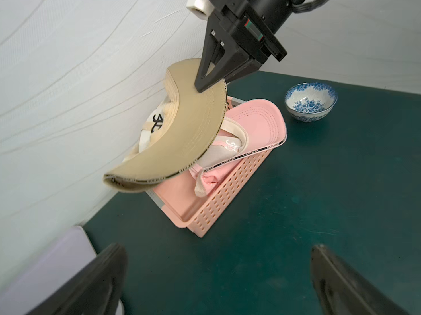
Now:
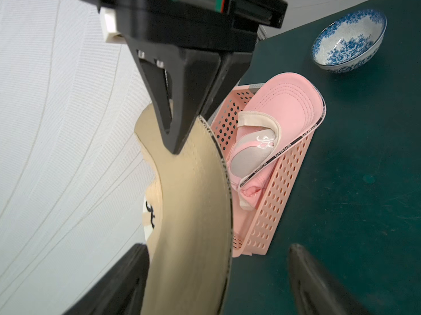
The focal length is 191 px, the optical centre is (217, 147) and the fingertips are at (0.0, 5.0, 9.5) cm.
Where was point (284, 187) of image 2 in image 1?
[235, 186]
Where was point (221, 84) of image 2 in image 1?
[242, 69]
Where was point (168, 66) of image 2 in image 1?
[226, 47]
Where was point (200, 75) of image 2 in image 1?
[237, 60]
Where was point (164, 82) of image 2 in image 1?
[213, 51]
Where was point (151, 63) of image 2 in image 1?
[216, 40]
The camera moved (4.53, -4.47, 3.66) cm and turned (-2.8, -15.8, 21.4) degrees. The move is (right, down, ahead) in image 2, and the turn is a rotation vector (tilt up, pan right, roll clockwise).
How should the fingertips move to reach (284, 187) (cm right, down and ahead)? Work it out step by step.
Match in image 1: (235, 186)
Lens distortion: small
With the camera's turn undone = (235, 186) rotated by (2.8, 15.8, -21.4) degrees = (302, 159)
Shift in y = 159 - 187 = -28 px
Pixels from centre = 159 - 147 = 12 px
Depth = (focal length * move down - pixels from centre * move ahead) / shift = (191 * (-4.47) - 12 * 3.66) / (-28) = (-853.77 - 43.92) / (-28) = -897.69 / (-28) = 32.1 cm
Right of the camera ≈ 11.3 cm
Down from the camera ≈ 6.2 cm
Offset = (right, down, depth) - fingertips = (11.3, 6.2, 32.1) - (0.0, 5.0, 9.5) = (11.3, 1.2, 22.6) cm
Between the fingers? no
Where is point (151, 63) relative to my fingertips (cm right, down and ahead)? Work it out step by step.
Match in image 1: (216, 40)
Lens distortion: small
With the camera's turn undone = (216, 40) rotated by (2.8, 15.8, -21.4) degrees = (226, 25)
Shift in x = 226 - 151 = 75 px
Pixels from centre = 226 - 217 = 9 px
Depth = (focal length * move right - pixels from centre * move ahead) / shift = (191 * 4.53 - 9 * 3.66) / 75 = (865.23 - 32.94) / 75 = 832.29 / 75 = 11.1 cm
Right of the camera ≈ -3.8 cm
Down from the camera ≈ -4.6 cm
Offset = (right, down, depth) - fingertips = (-3.8, -4.6, 11.1) - (0.0, 5.0, 9.5) = (-3.8, -9.6, 1.6) cm
Between the fingers? no
